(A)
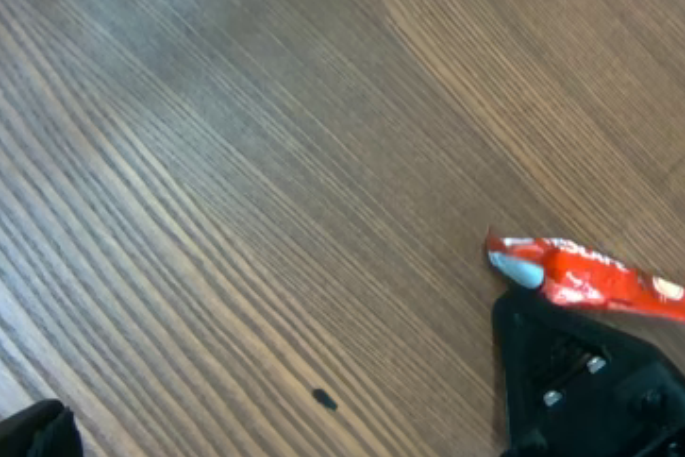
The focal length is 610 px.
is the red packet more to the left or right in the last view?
right
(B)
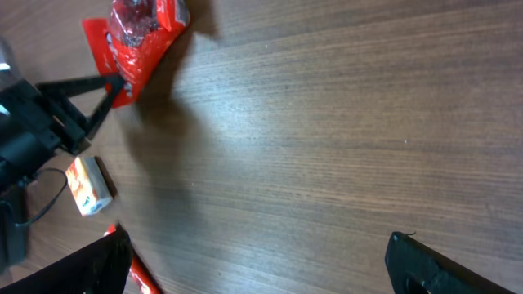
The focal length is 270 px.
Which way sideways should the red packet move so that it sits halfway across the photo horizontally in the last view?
right
